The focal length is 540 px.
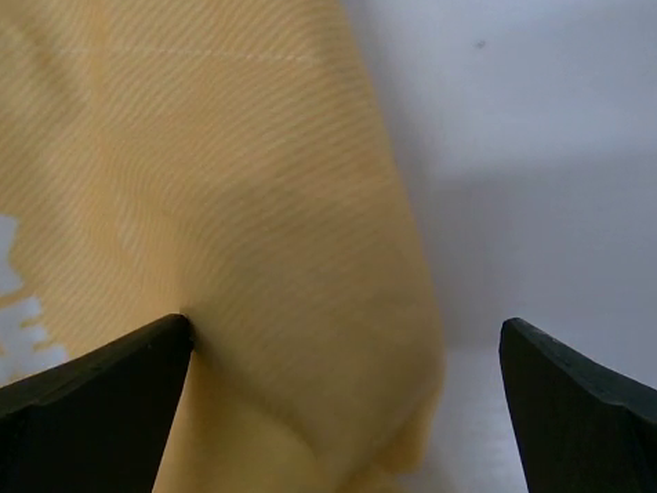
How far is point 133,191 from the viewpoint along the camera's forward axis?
0.153 meters

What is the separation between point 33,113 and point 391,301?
113mm

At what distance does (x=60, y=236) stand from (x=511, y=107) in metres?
0.135

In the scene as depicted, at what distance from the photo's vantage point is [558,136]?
0.154 m

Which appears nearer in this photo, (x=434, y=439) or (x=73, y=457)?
(x=73, y=457)

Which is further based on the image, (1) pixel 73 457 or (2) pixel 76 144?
(2) pixel 76 144

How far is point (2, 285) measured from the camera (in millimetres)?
168

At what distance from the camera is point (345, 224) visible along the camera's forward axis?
5.27 inches

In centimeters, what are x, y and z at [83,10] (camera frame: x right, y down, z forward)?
(-6.6, -6.3, 15.3)

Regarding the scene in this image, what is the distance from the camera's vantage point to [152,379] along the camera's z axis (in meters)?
0.127

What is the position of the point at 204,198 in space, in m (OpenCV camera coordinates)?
(-0.031, -0.012, 0.139)

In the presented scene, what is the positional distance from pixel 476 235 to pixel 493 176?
0.058 ft

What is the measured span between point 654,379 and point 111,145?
17.2 centimetres

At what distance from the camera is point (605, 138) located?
0.503 feet

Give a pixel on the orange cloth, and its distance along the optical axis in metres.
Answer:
(185, 140), 0.143 metres

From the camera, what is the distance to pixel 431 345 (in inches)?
5.72

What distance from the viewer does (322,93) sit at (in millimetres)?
132
